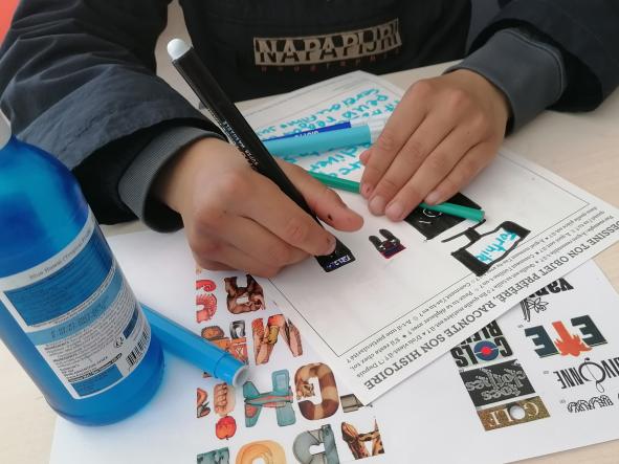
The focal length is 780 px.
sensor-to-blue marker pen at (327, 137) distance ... 0.465 m
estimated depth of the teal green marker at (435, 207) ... 0.420 m
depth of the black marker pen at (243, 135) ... 0.361 m
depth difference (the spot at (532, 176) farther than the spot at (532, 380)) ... 0.093 m
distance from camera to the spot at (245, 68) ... 0.613 m
